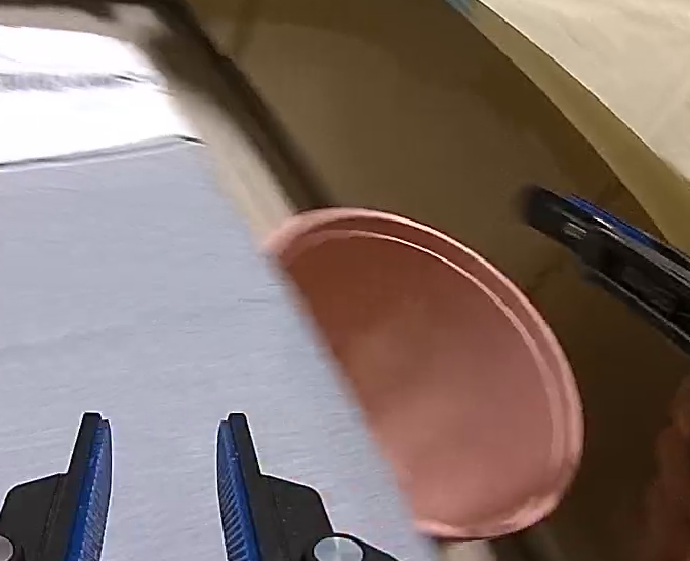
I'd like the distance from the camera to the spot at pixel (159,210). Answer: 31.5 cm.
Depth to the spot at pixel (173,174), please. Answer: 33.7 cm.
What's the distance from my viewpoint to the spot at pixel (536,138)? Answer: 54.2 cm.
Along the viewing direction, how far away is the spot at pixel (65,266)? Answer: 27.0 cm.
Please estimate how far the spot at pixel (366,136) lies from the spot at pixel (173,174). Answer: 42.3 cm.
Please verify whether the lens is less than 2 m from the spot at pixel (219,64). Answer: Yes.
